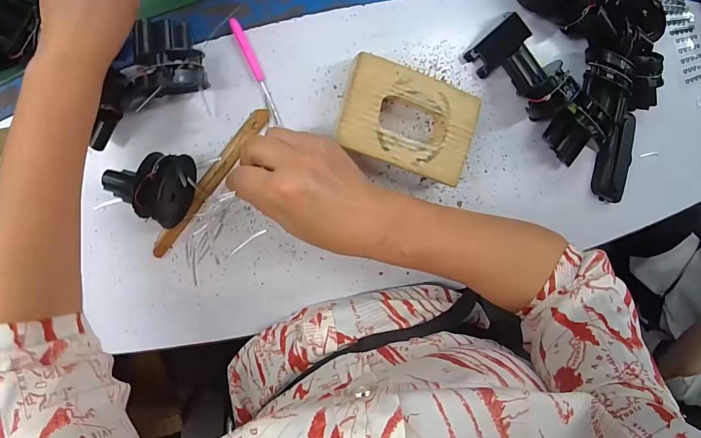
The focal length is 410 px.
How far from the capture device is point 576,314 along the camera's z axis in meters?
0.288

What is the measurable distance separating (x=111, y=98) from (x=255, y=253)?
20.0 cm

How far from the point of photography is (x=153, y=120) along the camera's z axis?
0.354m

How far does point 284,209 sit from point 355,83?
0.416 feet

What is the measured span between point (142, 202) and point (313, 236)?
0.145 meters

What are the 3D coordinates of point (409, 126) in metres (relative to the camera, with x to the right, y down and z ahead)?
(0.059, -0.086, 0.387)

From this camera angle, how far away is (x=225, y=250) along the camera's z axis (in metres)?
0.391

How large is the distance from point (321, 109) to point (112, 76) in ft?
0.654

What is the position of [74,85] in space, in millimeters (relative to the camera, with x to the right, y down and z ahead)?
(-167, -87, 207)

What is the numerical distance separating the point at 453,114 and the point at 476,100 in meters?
0.028

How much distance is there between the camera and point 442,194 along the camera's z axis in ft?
1.349

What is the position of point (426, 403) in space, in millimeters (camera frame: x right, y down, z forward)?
(44, 93, 198)

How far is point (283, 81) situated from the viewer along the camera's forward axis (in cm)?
35.9

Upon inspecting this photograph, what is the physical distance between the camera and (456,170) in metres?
0.367

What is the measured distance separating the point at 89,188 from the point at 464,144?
365mm

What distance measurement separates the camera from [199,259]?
0.388 metres

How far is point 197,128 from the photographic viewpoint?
1.184ft

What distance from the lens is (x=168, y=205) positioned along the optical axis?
328mm
